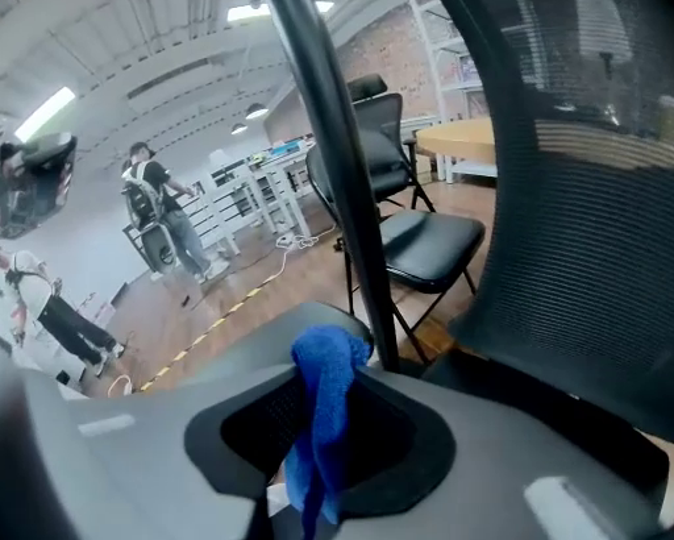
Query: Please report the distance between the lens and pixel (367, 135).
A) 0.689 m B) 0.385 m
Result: A
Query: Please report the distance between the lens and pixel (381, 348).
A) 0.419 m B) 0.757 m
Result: A
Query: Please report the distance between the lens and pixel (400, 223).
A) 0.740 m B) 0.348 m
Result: A
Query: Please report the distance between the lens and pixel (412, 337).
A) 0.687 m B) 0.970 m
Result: A
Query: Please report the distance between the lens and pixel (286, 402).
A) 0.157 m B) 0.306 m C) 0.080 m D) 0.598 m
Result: C
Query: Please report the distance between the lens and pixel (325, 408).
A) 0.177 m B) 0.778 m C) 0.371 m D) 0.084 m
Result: D
